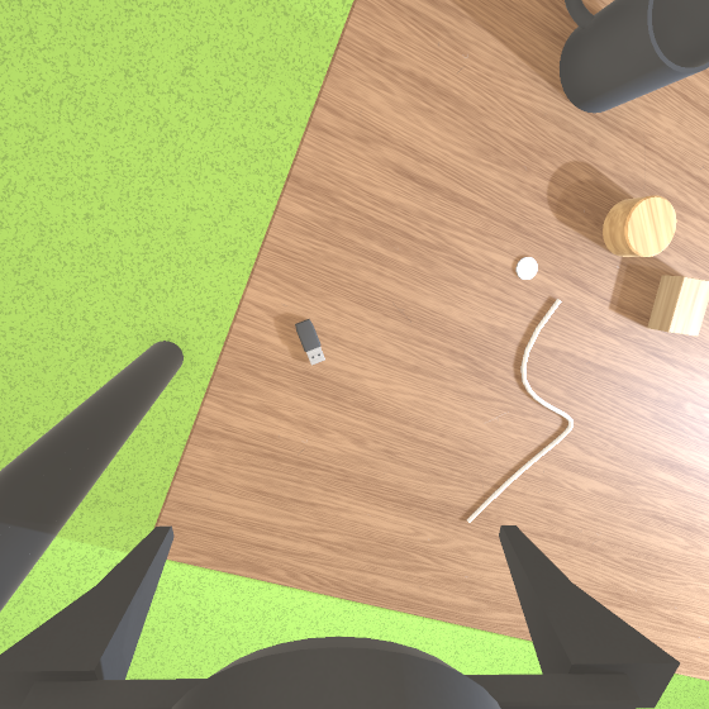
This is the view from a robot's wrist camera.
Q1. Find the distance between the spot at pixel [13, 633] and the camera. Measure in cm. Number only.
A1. 127.1

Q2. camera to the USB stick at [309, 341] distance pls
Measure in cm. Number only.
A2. 35.3

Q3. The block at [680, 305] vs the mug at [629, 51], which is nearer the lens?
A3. mug

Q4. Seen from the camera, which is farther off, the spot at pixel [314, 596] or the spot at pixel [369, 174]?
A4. spot at pixel [314, 596]

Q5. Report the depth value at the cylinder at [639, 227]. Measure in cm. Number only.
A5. 36.4

